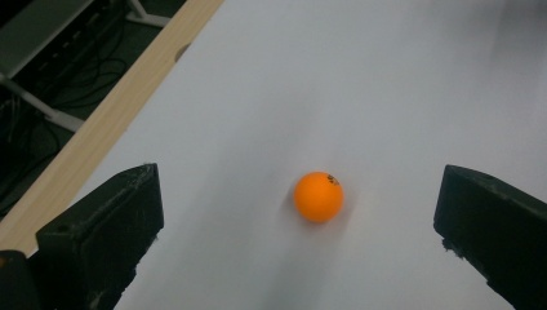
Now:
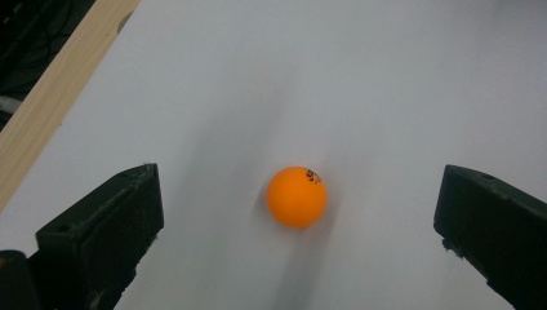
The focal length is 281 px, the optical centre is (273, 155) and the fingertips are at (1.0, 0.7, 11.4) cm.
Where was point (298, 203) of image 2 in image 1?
[319, 202]
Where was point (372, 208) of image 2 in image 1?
[382, 211]
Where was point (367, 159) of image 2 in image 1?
[379, 170]
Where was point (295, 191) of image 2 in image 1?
[317, 192]
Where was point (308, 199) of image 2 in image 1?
[328, 198]
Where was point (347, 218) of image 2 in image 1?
[360, 219]
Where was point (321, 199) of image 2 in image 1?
[339, 199]
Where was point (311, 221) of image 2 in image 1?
[329, 218]
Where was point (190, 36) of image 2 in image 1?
[236, 66]
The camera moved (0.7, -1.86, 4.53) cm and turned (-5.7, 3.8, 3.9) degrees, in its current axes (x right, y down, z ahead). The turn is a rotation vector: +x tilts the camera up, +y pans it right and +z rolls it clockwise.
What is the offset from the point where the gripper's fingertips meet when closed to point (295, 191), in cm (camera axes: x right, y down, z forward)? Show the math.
Match in image 1: (317, 192)
Lens distortion: small
Without the rotation = (317, 192) rotated by (5.7, -3.8, -3.9) degrees = (299, 161)
Shift in y = 161 − 191 = -30 px
Pixels from centre = 161 − 155 = 6 px
Depth = (focal length × move down − pixels from centre × move ahead) ÷ shift = (281 × (-1.86) − 6 × 4.53) ÷ (-30) = (-522.66 − 27.18) ÷ (-30) = -549.84 ÷ (-30) = 18.3 cm
Right of the camera = (x − centre x) × depth ÷ focal length = (295 − 273) × 18.3 ÷ 281 = 1.4 cm
Down from the camera = (y − centre y) × depth ÷ focal length = (191 − 155) × 18.3 ÷ 281 = 2.3 cm
From the fingertips = (right, down, depth) − fingertips = (1.4, 2.3, 18.3) − (1.0, 0.7, 11.4) = (0.4, 1.6, 6.9) cm
If I closed now, would that point be between the fingertips? no
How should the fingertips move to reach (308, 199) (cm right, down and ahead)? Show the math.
Match in image 1: (328, 198)
Lens distortion: small
Without the rotation = (328, 198) rotated by (5.7, -3.8, -3.9) degrees = (310, 166)
Shift in y = 166 − 199 = -33 px
Pixels from centre = 166 − 155 = 11 px
Depth = (focal length × move down − pixels from centre × move ahead) ÷ shift = (281 × (-1.86) − 11 × 4.53) ÷ (-33) = (-522.66 − 49.83) ÷ (-33) = -572.49 ÷ (-33) = 17.3 cm
Right of the camera = (x − centre x) × depth ÷ focal length = (308 − 273) × 17.3 ÷ 281 = 2.2 cm
Down from the camera = (y − centre y) × depth ÷ focal length = (199 − 155) × 17.3 ÷ 281 = 2.7 cm
From the fingertips = (right, down, depth) − fingertips = (2.2, 2.7, 17.3) − (1.0, 0.7, 11.4) = (1.2, 2.0, 5.9) cm
If I closed now, would that point be between the fingertips? no
